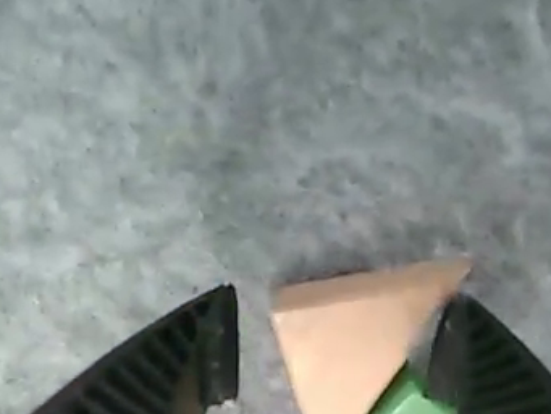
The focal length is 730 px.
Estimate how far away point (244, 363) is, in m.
0.142
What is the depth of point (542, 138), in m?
0.122
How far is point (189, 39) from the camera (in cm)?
12.9
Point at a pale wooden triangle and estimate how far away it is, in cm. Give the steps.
Location: (361, 322)
Endpoints: (290, 285), (399, 366)
Size in the image = sqrt((399 - 290)^2 + (366 - 285)^2) = 136 px
Physical size ≈ 2.4 cm
Distance = focal length * physical size / size in the image = 730 * 2.4 / 136 = 12.9 cm
